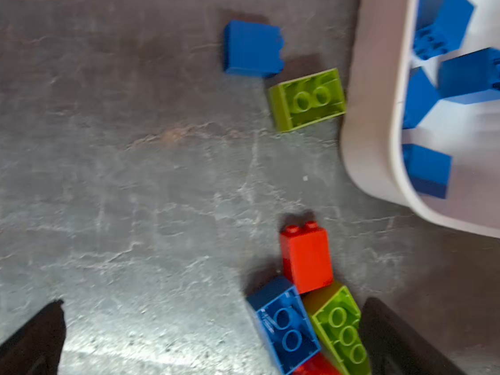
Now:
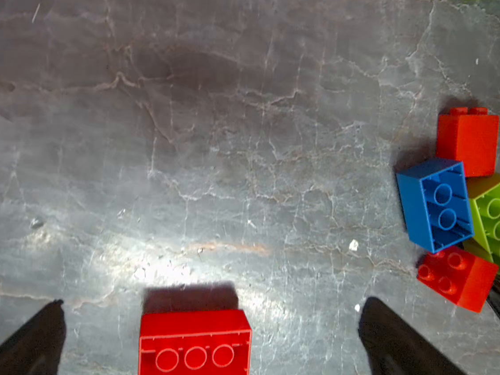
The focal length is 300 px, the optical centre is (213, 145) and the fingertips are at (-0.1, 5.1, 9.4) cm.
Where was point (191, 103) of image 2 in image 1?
[22, 280]
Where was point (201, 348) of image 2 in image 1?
out of view
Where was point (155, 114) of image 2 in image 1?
out of view
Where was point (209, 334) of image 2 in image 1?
out of view
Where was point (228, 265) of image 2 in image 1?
out of view
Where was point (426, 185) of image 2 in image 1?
[267, 312]
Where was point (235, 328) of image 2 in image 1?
out of view
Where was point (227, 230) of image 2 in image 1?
out of view
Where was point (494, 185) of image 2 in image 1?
[331, 297]
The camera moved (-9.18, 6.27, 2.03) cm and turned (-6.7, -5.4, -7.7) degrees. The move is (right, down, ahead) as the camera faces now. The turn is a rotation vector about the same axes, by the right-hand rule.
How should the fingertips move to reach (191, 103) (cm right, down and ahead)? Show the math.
Same point in image 1: (22, 280)
Lens distortion: small
With the camera's turn undone = (22, 280) rotated by (6.7, 5.4, 7.7) degrees = (53, 212)
Parallax in x = 53 - 191 = -138 px
Pixels from centre = 53 - 213 = -160 px
Depth = (focal length * move right - pixels from centre * move ahead) / parallax = (300 * (-9.18) - (-160) * 2.03) / (-138) = (-2754 - (-324.8)) / (-138) = -2429.2 / (-138) = 17.6 cm
Right of the camera ~ -1.3 cm
Down from the camera ~ -2.3 cm
Offset = (right, down, depth) - fingertips = (-1.3, -2.3, 17.6) - (-0.1, 5.1, 9.4) = (-1.2, -7.4, 8.2) cm
Between the fingers? no
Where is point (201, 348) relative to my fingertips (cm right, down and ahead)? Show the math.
Same point in image 1: out of view, so can't triangulate
Estimated depth ~ 17.0 cm
Right of the camera ~ -0.7 cm
Down from the camera ~ 10.8 cm
Offset = (right, down, depth) - fingertips = (-0.7, 10.8, 17.0) - (-0.1, 5.1, 9.4) = (-0.6, 5.7, 7.6) cm
Between the fingers? no
